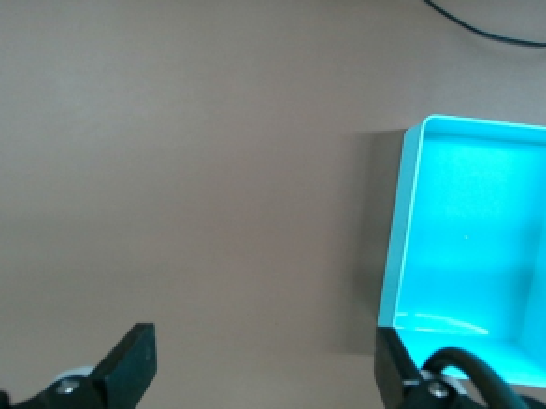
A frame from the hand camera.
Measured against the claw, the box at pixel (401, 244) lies right.
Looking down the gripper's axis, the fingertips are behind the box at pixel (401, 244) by 296 mm.
